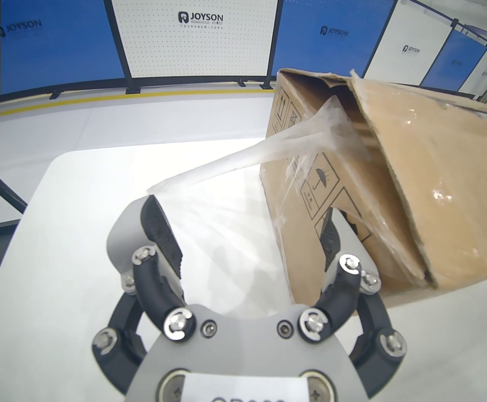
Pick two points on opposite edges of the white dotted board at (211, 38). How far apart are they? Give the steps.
True size ≈ 144.1 cm
Edges: (121, 38), (271, 38)
Size in the image = 271 − 121 = 150 px
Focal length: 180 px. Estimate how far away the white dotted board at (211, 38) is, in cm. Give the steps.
Distance = focal length × true size ÷ size in the image = 180 × 144.1 ÷ 150 = 172.9 cm
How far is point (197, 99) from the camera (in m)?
1.855
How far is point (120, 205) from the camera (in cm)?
26.6
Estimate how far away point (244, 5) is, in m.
1.568
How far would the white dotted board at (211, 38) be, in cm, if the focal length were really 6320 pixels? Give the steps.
Distance = focal length × true size ÷ size in the image = 6320 × 144.1 ÷ 150 = 6071.4 cm
